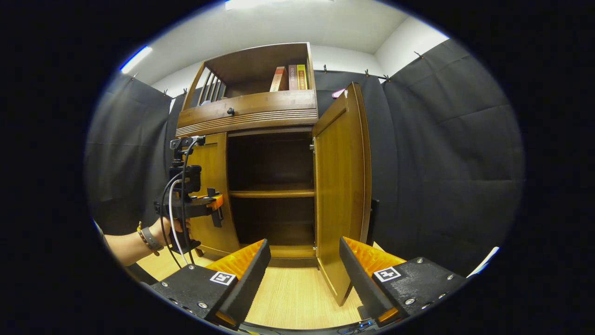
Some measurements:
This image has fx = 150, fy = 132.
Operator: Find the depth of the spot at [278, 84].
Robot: 64.1 centimeters, roughly.
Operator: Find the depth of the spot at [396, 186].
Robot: 105.9 centimeters, roughly.
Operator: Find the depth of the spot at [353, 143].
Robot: 19.3 centimeters, roughly.
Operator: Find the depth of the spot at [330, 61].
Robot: 107.6 centimeters, roughly.
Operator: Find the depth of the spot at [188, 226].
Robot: 25.7 centimeters, roughly.
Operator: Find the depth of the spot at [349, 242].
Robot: 13.0 centimeters, roughly.
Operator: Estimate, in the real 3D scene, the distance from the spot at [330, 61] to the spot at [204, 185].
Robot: Best guess: 158.5 centimeters.
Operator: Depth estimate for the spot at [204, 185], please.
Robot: Maybe 46.8 centimeters.
